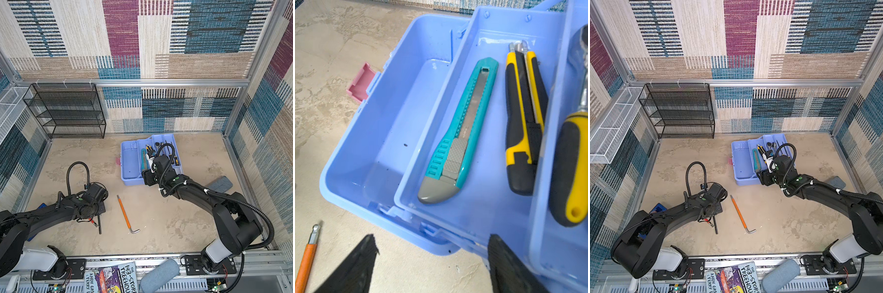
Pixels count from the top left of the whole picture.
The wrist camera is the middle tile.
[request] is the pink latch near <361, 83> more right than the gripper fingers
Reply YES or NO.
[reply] NO
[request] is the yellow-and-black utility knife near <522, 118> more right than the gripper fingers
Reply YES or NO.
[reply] YES
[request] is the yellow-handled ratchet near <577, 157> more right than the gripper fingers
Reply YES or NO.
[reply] YES
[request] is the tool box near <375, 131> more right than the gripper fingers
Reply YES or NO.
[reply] NO
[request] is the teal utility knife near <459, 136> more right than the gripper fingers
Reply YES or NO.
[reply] YES
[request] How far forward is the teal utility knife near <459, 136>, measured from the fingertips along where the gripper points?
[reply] 81 mm
